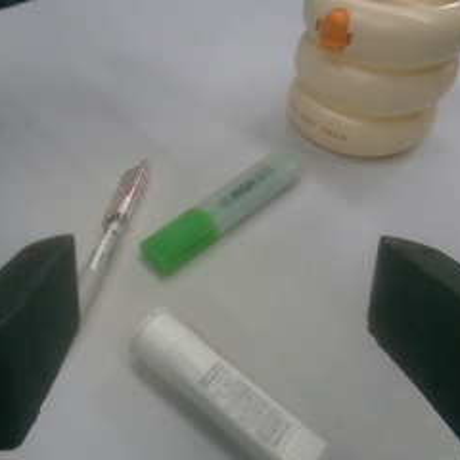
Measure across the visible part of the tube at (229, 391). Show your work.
Physical size ~ 2.3 cm
Endpoints: (208, 418), (244, 375)
Apparent size = sqrt((244 - 208)**2 + (418 - 375)**2) = 56 px
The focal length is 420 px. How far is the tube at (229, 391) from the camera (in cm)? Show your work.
Depth = focal length * physical size / apparent size = 420 * 2.3 / 56 = 17.2 cm
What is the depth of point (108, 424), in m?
0.182
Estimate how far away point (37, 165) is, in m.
0.293
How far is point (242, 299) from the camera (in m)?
0.221
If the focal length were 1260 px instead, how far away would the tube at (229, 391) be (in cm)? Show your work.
Depth = focal length * physical size / apparent size = 1260 * 2.3 / 56 = 51.8 cm
